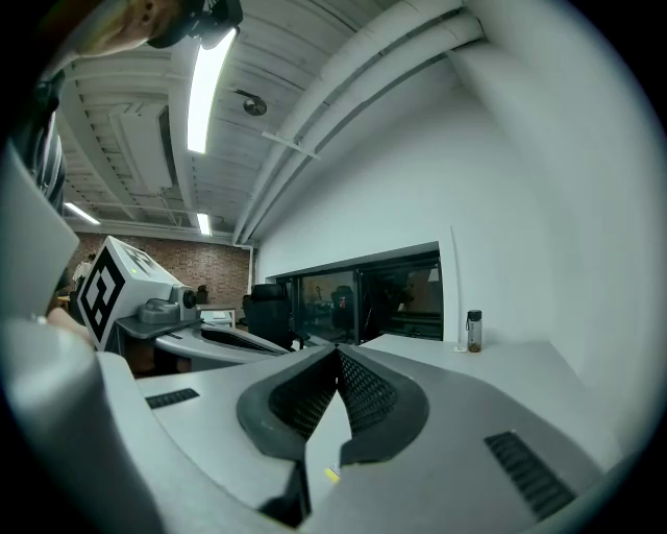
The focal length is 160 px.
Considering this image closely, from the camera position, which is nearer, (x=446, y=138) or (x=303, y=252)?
(x=446, y=138)

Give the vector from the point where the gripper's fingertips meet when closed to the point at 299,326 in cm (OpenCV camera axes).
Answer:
(-72.0, 107.1, 275.8)

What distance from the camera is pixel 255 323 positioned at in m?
1.42

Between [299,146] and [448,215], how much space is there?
1343 millimetres

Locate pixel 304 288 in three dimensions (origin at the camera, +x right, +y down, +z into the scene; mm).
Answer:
(-589, 362, 2779)

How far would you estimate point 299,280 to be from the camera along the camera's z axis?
9.652ft

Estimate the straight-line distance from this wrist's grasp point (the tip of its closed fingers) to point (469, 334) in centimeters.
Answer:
84.4

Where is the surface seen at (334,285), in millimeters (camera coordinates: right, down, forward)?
(-49, 237, 2174)

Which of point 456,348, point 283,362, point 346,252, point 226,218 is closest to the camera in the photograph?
point 283,362

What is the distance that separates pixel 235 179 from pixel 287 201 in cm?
99.9

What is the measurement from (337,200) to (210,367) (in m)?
1.75

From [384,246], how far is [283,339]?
4.471 feet

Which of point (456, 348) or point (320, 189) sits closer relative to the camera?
point (456, 348)

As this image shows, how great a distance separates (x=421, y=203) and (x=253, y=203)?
7.435 ft

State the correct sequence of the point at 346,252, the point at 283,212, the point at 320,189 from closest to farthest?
1. the point at 346,252
2. the point at 320,189
3. the point at 283,212

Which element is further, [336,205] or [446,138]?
[336,205]

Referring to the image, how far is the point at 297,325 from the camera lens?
9.373 feet

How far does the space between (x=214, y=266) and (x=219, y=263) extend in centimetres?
16.6

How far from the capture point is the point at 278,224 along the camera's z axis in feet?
9.81

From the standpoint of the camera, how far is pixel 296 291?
291.0cm

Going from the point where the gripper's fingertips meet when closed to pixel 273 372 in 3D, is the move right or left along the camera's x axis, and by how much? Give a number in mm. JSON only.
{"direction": "left", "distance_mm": 22}

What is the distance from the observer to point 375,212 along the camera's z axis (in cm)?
124.3

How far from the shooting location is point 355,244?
4.542ft

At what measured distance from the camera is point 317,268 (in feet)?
6.61

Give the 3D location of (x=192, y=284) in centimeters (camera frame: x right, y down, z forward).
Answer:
(-378.5, 41.4, 322.8)

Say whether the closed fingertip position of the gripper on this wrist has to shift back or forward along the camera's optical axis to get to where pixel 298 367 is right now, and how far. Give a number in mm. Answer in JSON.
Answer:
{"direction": "back", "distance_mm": 36}

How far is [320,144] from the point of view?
1371 mm
